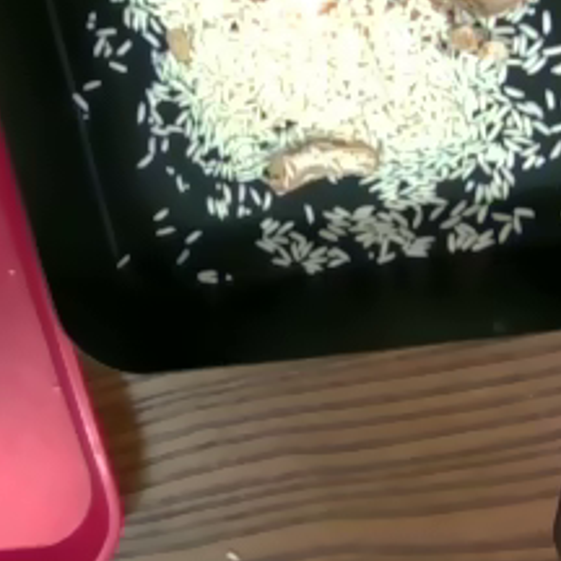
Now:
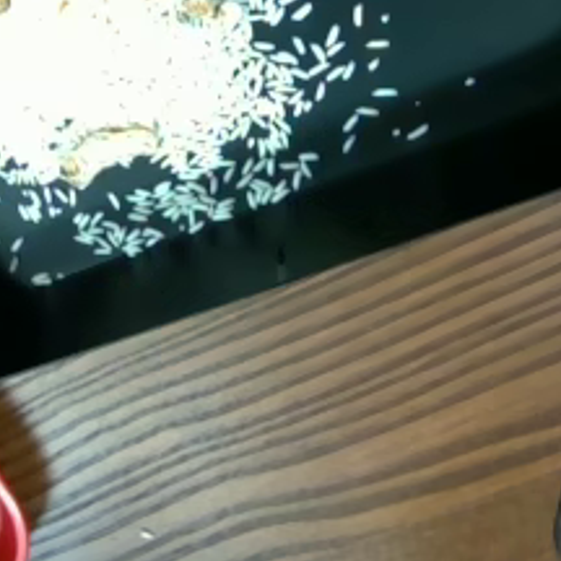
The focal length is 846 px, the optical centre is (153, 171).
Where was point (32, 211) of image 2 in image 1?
[220, 206]
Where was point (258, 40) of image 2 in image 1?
[509, 85]
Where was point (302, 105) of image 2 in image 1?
[534, 159]
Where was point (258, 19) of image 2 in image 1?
[516, 64]
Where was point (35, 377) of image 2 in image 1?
[167, 375]
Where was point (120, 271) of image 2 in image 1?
[293, 286]
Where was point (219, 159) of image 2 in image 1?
[431, 195]
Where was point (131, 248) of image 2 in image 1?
[311, 264]
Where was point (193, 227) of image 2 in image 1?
[383, 257]
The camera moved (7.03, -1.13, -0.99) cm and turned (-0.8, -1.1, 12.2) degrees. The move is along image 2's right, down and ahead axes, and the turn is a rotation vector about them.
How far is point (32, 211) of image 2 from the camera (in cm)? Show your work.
Same point in image 1: (220, 206)
Lens distortion: small
Without the rotation = (220, 206) rotated by (0.8, 1.1, -12.2) degrees = (241, 178)
Shift in x = 241 − 32 = 209 px
Pixels from centre = 241 − 153 = 88 px
Depth = (focal length × move right − pixels from centre × move ahead) ÷ shift = (846 × 7.03 − 88 × (-0.99)) ÷ 209 = (5947.38 − (-87.12)) ÷ 209 = 6034.5 ÷ 209 = 28.9 cm
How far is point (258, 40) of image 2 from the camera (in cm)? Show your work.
Same point in image 1: (509, 85)
Lens distortion: small
Without the rotation = (509, 85) rotated by (0.8, 1.1, -12.2) degrees = (501, -3)
Shift in x = 501 − 258 = 243 px
Pixels from centre = 501 − 153 = 348 px
Depth = (focal length × move right − pixels from centre × move ahead) ÷ shift = (846 × 7.03 − 348 × (-0.99)) ÷ 243 = (5947.38 − (-344.52)) ÷ 243 = 6291.9 ÷ 243 = 25.9 cm
